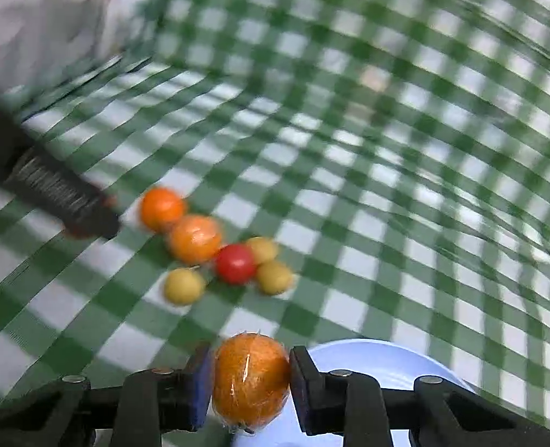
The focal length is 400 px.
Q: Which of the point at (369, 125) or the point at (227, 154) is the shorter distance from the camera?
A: point at (227, 154)
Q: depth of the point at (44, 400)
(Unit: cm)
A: 7.2
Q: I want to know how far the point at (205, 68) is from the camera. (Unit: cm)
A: 57.4
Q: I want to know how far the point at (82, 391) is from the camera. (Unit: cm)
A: 7.8
